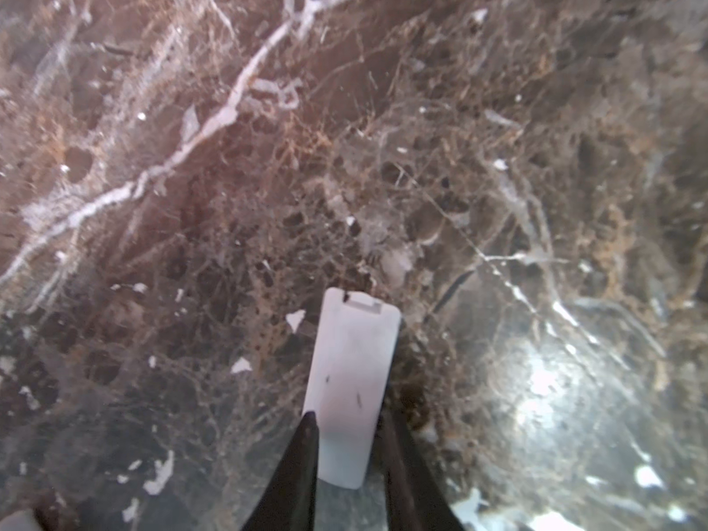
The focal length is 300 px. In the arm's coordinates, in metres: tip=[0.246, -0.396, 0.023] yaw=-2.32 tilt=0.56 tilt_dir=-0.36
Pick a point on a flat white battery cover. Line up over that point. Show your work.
Flat white battery cover: pixel (350, 368)
Spot straight below the gripper: (348, 421)
Error right in the image ≈ 0.000 m
Error up in the image ≈ 0.016 m
Image right, in the arm's axes = (cos(yaw), sin(yaw)) = (cos(-2.32), sin(-2.32)) = (-0.681, -0.732)
Image up, in the arm's axes = (-sin(yaw), cos(yaw)) = (0.732, -0.681)
Move = error right · image right + error up · image up = 0.000 · (-0.681, -0.732) + 0.016 · (0.732, -0.681) = (0.012, -0.011) m
New position = tip + move = (0.246, -0.396) + (0.012, -0.011) = (0.258, -0.407) m
Distance to move = √(0.012² + (-0.011)²) = 0.016 m
Lined up already (within 0.02 m)? 0.016 < 0.02, so yes
